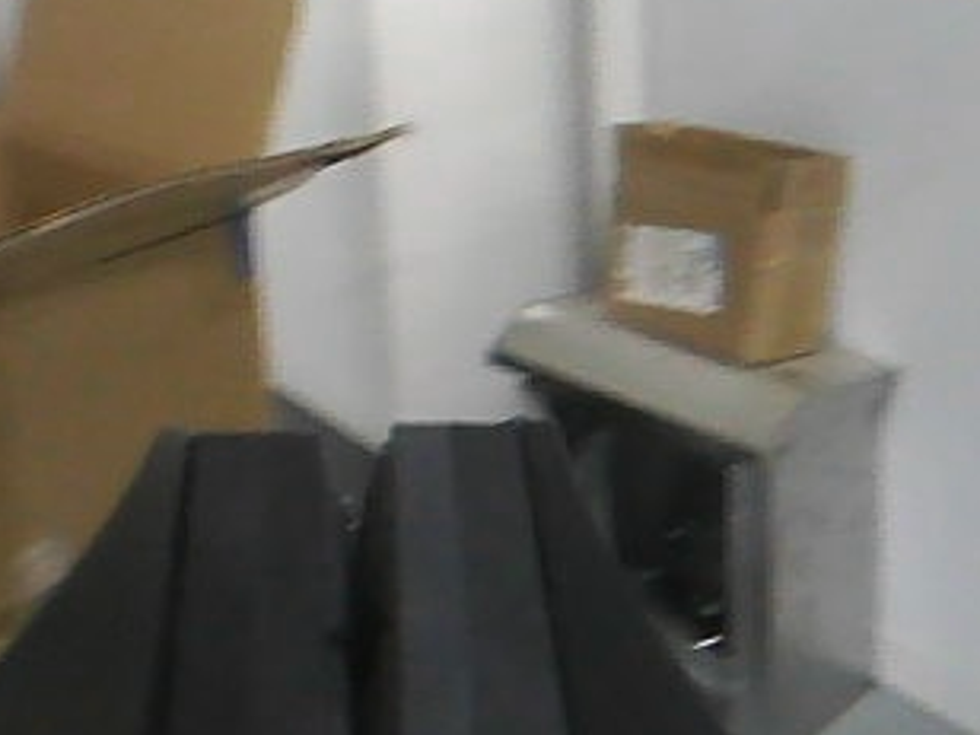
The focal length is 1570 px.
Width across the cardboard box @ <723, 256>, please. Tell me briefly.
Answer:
The cardboard box @ <723, 256> is roughly 0.2 m across.
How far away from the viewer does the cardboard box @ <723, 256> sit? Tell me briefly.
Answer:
The distance between the lens and the cardboard box @ <723, 256> is 1.5 m.
